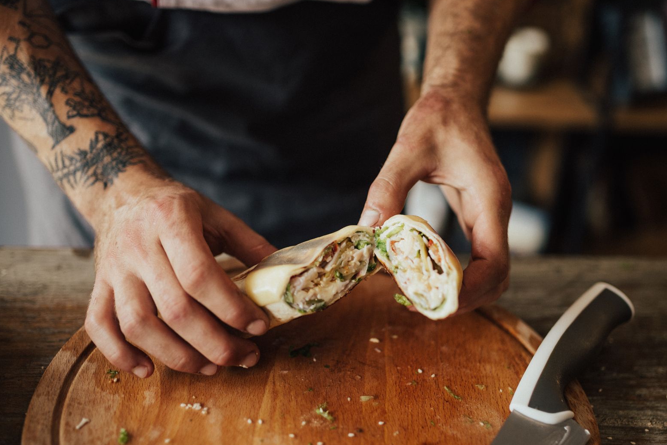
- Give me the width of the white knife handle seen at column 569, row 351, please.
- It measures about 31 millimeters.
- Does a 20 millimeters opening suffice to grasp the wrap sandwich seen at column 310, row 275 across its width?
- no
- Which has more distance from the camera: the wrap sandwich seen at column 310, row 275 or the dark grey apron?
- It would be the dark grey apron.
